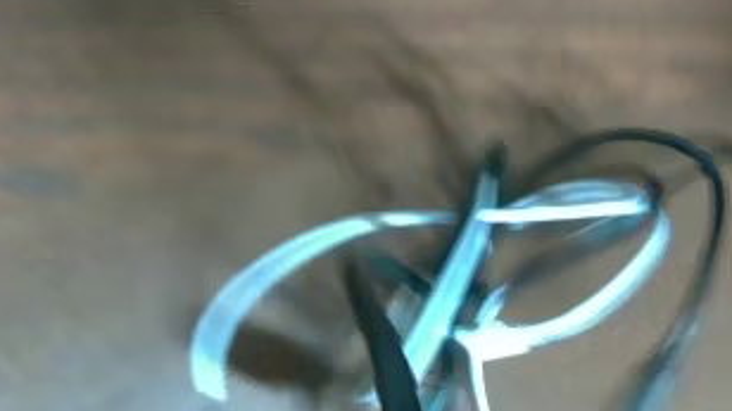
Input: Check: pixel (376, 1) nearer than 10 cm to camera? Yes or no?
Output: No
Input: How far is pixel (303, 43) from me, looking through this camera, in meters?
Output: Around 0.29 m.
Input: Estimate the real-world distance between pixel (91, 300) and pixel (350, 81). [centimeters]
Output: Roughly 12 cm.
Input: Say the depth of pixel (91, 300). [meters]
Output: I'd say 0.27 m.
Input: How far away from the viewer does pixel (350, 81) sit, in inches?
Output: Depth: 12 in.
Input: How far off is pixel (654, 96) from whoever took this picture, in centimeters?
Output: 33 cm from the camera.
